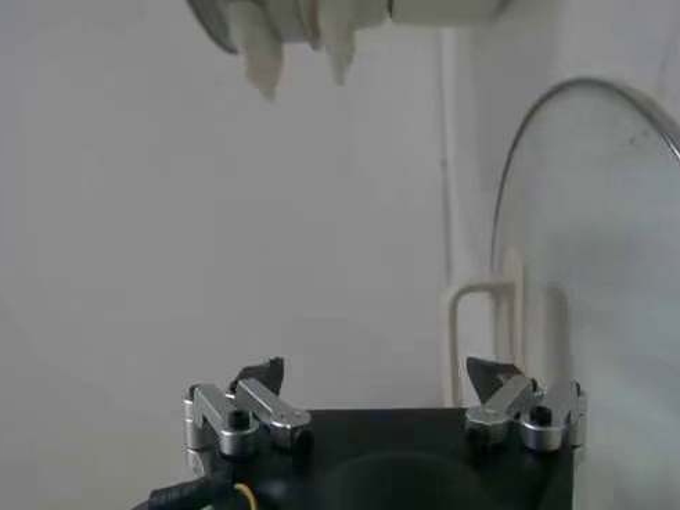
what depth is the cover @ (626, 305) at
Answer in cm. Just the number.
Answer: 19.8
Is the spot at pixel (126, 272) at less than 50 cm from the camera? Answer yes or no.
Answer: no
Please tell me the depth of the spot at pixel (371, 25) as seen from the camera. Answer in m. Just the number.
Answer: 0.325
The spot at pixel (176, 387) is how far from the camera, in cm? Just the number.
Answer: 68.4
